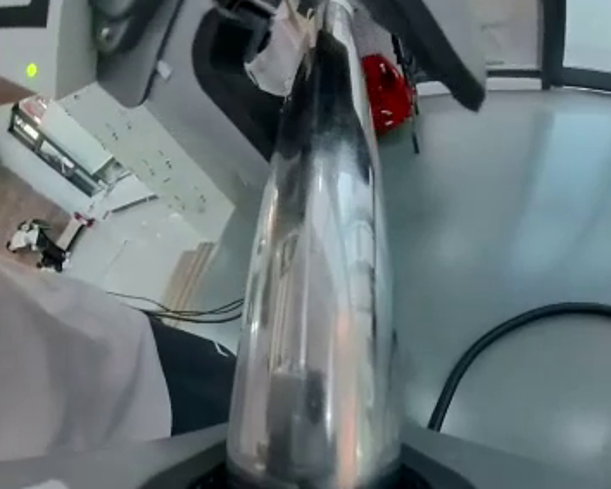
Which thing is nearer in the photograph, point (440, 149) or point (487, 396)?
point (487, 396)

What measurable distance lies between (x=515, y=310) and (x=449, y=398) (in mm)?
386

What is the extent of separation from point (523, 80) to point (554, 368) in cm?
175.6

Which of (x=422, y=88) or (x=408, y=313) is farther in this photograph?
(x=422, y=88)

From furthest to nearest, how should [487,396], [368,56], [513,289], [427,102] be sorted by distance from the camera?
[427,102] > [368,56] > [513,289] > [487,396]

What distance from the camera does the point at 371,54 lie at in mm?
1151

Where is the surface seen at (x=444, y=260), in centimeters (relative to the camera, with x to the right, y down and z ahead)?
(54.3, 4.9, 95.8)

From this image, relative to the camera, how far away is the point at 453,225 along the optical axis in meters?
1.02

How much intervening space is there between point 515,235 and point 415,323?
547 millimetres

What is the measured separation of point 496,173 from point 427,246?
52.9 cm

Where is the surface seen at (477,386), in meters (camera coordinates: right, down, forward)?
(0.552, 0.437, 0.668)

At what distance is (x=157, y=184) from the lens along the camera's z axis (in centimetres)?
234.9

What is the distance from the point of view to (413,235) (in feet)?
3.53

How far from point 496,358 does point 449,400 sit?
0.684 feet

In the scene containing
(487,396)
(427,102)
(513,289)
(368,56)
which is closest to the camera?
(487,396)

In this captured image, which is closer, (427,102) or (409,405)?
(409,405)

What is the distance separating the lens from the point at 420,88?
1.64 meters

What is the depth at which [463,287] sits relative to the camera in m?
0.87

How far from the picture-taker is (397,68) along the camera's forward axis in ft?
3.88

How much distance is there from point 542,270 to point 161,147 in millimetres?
2481

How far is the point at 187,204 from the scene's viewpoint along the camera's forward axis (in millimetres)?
2516

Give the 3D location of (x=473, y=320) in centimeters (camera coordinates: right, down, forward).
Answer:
(58.7, 24.9, 79.1)

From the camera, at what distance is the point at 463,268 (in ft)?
2.97
